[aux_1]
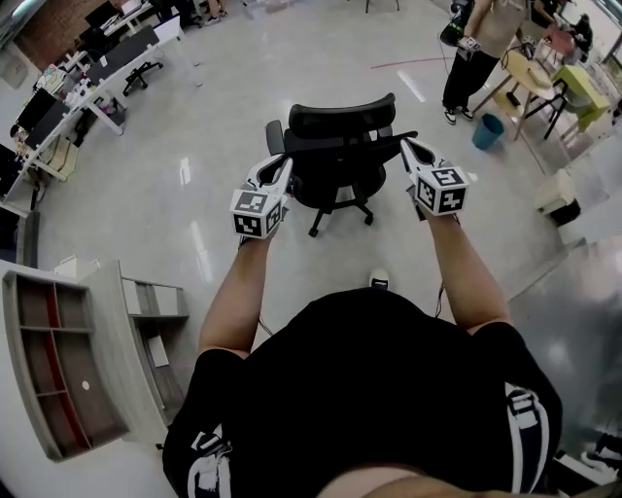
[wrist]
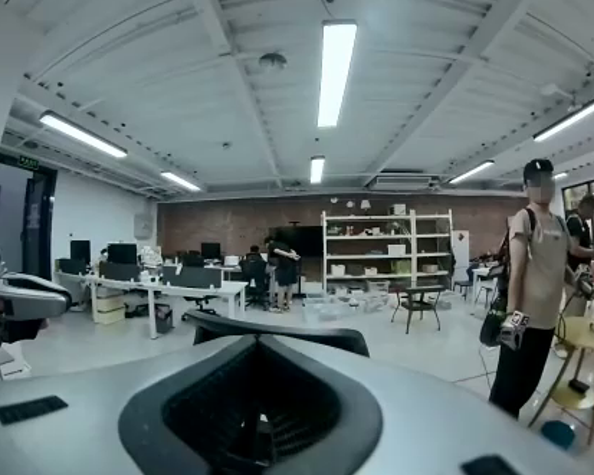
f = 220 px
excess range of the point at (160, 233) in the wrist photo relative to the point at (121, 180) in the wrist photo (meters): 1.12
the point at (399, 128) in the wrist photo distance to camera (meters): 3.01
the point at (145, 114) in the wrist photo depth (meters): 2.10
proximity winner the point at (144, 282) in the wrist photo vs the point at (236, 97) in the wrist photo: point at (236, 97) in the wrist photo
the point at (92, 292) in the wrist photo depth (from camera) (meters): 2.52
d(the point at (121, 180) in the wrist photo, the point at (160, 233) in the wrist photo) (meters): 1.71
